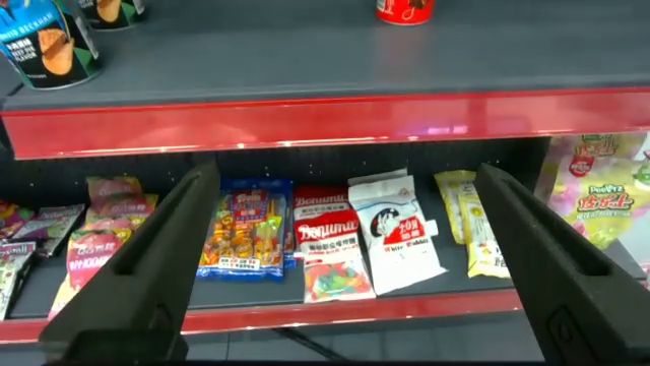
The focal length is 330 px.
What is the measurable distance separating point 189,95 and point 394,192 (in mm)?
491

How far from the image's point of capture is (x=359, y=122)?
11.42 inches

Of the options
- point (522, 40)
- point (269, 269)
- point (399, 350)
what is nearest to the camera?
point (522, 40)

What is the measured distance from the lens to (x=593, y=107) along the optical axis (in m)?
0.29

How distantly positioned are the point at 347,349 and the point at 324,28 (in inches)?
32.18

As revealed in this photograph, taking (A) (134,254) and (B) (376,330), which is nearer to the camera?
(A) (134,254)

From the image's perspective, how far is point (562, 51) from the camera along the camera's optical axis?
33.3cm

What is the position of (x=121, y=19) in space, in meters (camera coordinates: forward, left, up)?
(0.385, 0.233, 0.195)

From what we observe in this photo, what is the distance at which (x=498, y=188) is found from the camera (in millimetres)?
108

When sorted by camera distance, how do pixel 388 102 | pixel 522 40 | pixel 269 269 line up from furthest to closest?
pixel 269 269, pixel 522 40, pixel 388 102

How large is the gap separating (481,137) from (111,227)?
683 mm

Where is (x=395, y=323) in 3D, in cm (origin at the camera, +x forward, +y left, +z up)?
(95.5, -20.8, -38.6)

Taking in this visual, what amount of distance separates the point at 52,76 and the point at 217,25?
183mm

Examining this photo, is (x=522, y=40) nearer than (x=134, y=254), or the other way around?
(x=134, y=254)

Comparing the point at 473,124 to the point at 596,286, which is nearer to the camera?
the point at 596,286

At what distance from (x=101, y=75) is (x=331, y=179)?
0.53 metres

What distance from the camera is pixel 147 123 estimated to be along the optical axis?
282 mm

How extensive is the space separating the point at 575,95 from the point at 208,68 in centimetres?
33.2

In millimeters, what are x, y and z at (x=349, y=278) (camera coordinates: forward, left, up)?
(603, -48, -161)

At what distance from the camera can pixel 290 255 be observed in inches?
25.11

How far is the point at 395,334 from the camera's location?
93.6 cm

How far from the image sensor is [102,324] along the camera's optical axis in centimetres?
6.3

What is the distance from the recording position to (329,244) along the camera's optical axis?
623 mm
